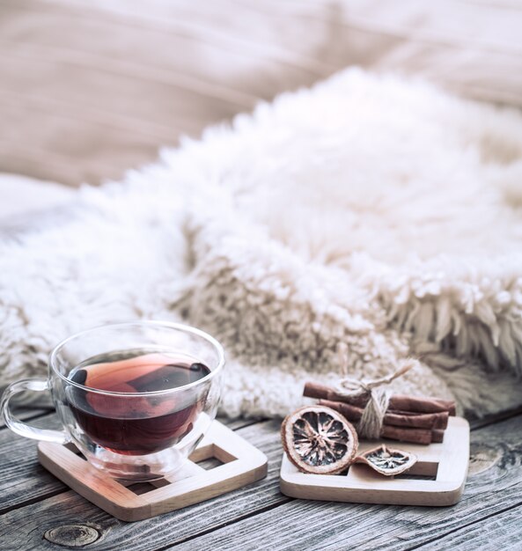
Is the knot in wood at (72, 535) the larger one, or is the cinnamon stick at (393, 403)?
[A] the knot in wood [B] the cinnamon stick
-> [B] the cinnamon stick
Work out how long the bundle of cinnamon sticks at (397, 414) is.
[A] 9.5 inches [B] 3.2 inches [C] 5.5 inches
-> [B] 3.2 inches
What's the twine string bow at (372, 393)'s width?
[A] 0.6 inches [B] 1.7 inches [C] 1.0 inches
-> [B] 1.7 inches
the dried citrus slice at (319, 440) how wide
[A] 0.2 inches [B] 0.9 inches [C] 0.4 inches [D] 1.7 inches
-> [D] 1.7 inches
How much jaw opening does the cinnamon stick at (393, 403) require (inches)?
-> 0.3 inches.
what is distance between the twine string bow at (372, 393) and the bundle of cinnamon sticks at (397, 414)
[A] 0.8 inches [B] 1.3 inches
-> [A] 0.8 inches
